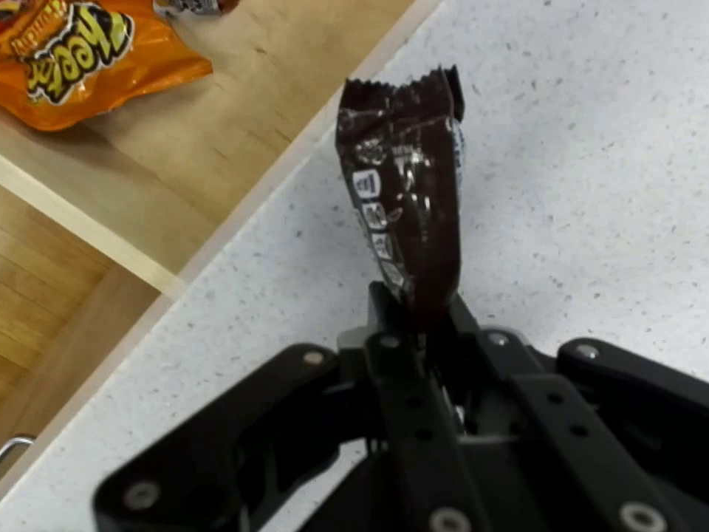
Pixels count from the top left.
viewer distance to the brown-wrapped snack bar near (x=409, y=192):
5.0 in
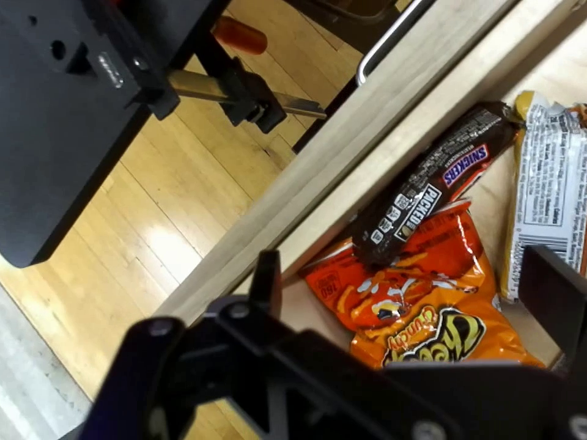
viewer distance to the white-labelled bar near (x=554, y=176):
9.1 in
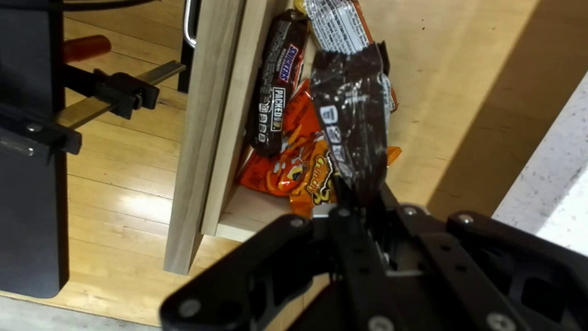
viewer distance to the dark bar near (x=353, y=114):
5.0 in
